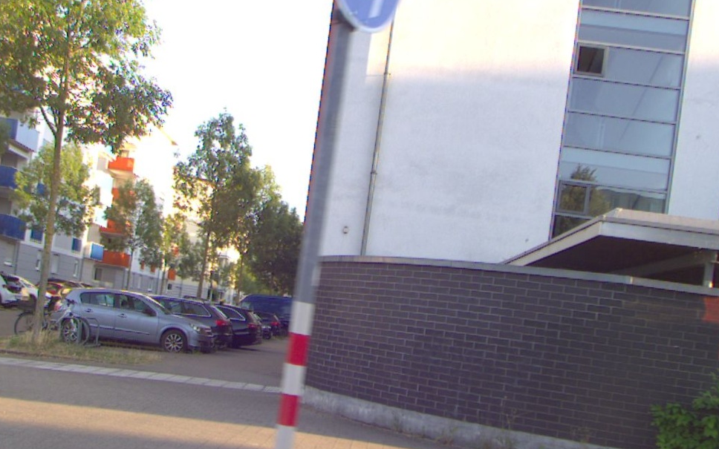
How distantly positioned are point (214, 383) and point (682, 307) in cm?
713

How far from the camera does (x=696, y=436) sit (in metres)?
7.61

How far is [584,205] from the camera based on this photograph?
1539 centimetres

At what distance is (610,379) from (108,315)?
44.0 ft

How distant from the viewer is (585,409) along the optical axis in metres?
7.75

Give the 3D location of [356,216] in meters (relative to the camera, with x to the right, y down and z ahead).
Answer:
(-0.10, -0.15, 15.43)

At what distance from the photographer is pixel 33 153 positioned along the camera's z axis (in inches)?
1828

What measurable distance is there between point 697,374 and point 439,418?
2692mm

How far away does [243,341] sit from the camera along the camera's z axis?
22717 millimetres

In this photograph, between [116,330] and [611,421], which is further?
[116,330]

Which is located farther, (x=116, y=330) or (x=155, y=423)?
(x=116, y=330)

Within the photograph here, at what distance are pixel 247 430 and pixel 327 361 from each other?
77.0 inches

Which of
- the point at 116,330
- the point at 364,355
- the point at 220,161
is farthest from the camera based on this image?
the point at 220,161

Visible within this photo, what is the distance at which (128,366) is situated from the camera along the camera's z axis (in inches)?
502

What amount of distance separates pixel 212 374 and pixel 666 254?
317 inches

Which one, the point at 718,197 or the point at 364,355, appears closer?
the point at 364,355

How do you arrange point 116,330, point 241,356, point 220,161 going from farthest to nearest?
point 220,161 → point 241,356 → point 116,330

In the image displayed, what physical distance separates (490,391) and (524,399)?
36cm

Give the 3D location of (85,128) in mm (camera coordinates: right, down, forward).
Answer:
(-5479, -1847, 14574)

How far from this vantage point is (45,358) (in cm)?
1248

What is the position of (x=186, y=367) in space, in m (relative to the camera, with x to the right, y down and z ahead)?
(-3.43, 2.70, 14.01)

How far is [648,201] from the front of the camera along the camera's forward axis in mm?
16677

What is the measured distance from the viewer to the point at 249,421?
8.19 m
